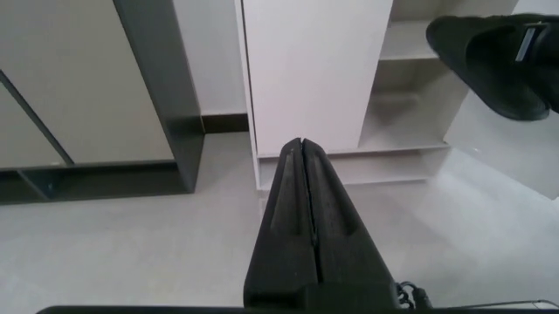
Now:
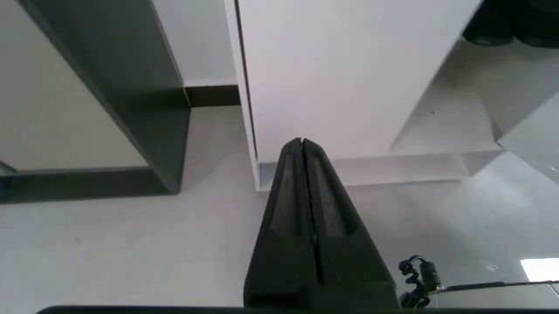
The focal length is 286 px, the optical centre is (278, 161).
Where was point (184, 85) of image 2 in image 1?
[201, 113]
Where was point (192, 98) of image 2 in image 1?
[207, 125]
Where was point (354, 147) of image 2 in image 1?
[331, 143]
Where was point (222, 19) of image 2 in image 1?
[233, 62]
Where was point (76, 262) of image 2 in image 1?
[105, 245]
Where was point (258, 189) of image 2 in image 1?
[258, 188]
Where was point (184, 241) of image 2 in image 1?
[196, 228]
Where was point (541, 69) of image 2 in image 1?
[457, 82]
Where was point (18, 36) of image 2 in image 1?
[116, 50]
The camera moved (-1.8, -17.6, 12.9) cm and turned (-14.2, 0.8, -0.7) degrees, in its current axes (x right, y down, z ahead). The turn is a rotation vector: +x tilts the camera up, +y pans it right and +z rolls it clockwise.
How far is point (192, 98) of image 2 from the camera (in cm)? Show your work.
Match in image 1: (207, 125)
Lens distortion: small
With the camera's turn undone = (207, 125) rotated by (14.2, -0.8, 0.7) degrees = (199, 48)
Shift in y = 48 − 98 = -50 px
Pixels from centre = 48 − 161 = -113 px
Depth = (focal length × move down − pixels from centre × move ahead) ÷ shift = (286 × (-17.6) − (-113) × 12.9) ÷ (-50) = (-5033.6 − (-1457.7)) ÷ (-50) = -3575.9 ÷ (-50) = 71.5 cm
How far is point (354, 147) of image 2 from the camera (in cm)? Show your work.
Match in image 1: (331, 143)
Lens distortion: small
With the camera's turn undone = (331, 143) rotated by (14.2, -0.8, 0.7) degrees = (330, 70)
Shift in y = 70 − 147 = -77 px
Pixels from centre = 70 − 161 = -91 px
Depth = (focal length × move down − pixels from centre × move ahead) ÷ shift = (286 × (-17.6) − (-91) × 12.9) ÷ (-77) = (-5033.6 − (-1173.9)) ÷ (-77) = -3859.7 ÷ (-77) = 50.1 cm
